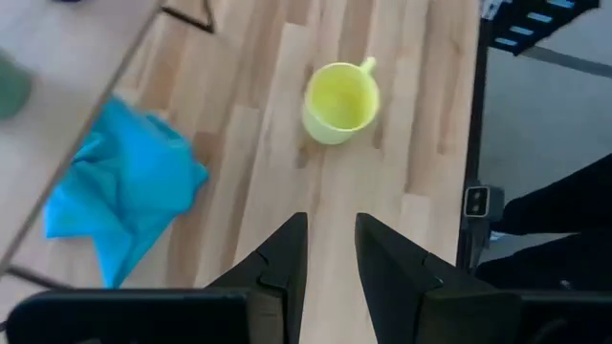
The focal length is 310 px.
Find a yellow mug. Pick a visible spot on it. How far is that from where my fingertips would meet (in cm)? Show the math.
Where the fingertips would meet: pixel (337, 228), depth: about 11.0 cm
Yellow mug: pixel (340, 99), depth: about 45.0 cm
Forward = object depth - fingertip depth = 45.0 - 11.0 = 34.0 cm
Right of the fingertips: about 3.7 cm
Down from the fingertips: about -12.8 cm
Distance = sqrt(forward^2 + right^2 + down^2) = sqrt(34.0^2 + 3.7^2 + (-12.8)^2) = 36.5 cm
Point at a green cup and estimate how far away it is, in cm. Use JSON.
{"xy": [15, 80], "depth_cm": 24.7}
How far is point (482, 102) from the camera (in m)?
0.507
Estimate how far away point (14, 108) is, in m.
0.260
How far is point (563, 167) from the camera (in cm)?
137.9
